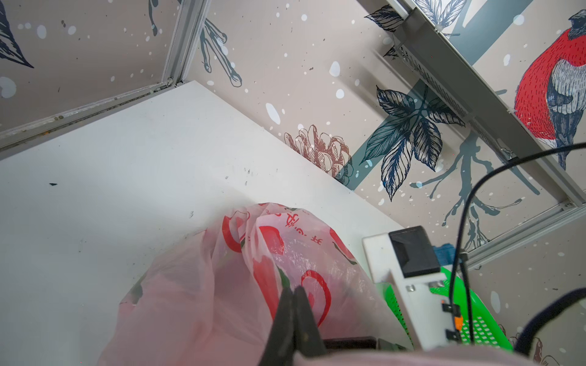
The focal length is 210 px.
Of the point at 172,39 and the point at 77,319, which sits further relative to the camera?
the point at 172,39

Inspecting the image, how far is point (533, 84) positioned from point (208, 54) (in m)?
0.846

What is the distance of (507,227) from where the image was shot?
0.753 m

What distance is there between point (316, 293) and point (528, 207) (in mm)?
917

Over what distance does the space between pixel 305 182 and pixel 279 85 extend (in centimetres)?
26.4

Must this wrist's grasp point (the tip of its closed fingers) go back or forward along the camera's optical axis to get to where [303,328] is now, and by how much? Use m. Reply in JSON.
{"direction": "back", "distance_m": 0.025}

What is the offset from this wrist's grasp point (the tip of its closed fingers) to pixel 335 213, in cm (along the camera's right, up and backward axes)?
(11.6, -3.6, -45.5)

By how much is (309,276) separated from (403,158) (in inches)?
22.71

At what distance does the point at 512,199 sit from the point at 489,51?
18.97 inches

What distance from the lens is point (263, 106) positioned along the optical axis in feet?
1.998

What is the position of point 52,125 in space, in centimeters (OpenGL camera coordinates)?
(-37.3, 7.8, -32.1)

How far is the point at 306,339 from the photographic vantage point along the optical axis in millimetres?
64

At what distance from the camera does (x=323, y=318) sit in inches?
8.56

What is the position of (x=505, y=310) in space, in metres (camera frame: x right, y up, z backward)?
(0.712, -0.410, -0.685)

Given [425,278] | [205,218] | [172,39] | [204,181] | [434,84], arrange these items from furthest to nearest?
1. [172,39]
2. [434,84]
3. [204,181]
4. [205,218]
5. [425,278]

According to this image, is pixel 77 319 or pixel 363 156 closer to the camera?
pixel 77 319

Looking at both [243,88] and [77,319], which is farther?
[243,88]

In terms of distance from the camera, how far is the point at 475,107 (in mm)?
410

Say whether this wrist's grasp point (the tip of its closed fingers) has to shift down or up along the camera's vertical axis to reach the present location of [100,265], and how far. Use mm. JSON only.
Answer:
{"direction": "down", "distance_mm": 32}

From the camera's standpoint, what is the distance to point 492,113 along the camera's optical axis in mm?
410

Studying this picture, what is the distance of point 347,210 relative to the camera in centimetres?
60.0

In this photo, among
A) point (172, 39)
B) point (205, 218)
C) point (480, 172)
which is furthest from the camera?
point (480, 172)

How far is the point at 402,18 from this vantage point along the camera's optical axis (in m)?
0.453

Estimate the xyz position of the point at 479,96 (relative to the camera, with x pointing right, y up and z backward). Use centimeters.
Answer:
(36.1, 14.8, -39.6)

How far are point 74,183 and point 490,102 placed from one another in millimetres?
676

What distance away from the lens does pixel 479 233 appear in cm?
78.0

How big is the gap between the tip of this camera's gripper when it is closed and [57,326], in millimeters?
216
